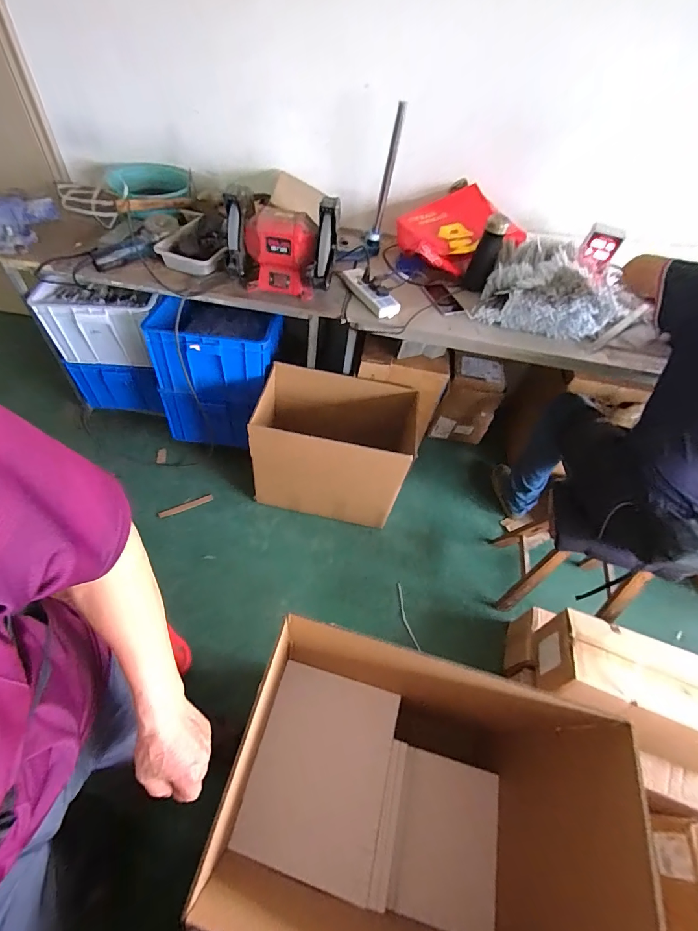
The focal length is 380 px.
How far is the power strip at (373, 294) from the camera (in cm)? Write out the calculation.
Opposite edges: (345, 270), (393, 317)
Actual size ≈ 19.8 cm
Size in the image = √((393 - 345)² + (317 - 270)²) = 67 px
Depth = focal length × actual size / size in the image = 380 × 19.8 / 67 = 112.3 cm
